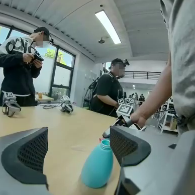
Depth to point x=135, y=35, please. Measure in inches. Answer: 73.4 inches
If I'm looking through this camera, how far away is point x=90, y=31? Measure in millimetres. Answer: 1899 millimetres
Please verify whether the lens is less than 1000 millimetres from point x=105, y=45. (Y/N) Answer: N
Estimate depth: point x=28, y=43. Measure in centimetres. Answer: 46.3 centimetres
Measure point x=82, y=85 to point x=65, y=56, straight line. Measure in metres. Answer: 1.407 metres
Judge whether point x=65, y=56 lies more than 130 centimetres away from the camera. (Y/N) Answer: Y
